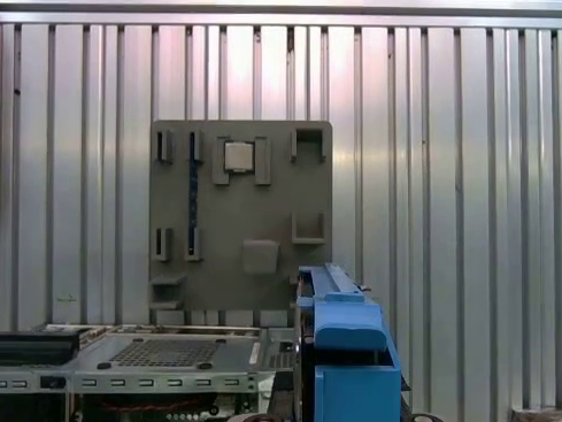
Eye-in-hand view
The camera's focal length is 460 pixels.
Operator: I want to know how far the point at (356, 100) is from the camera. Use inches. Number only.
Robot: 21.2
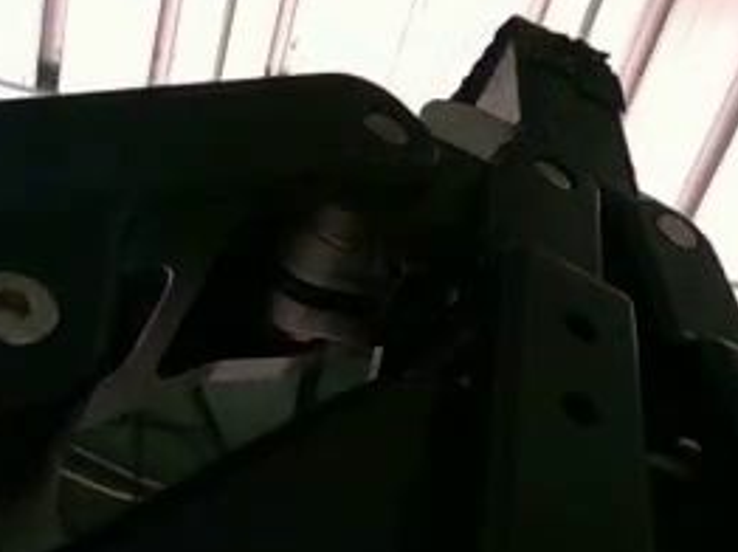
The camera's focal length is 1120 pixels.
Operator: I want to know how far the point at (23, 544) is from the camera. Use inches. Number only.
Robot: 2.9
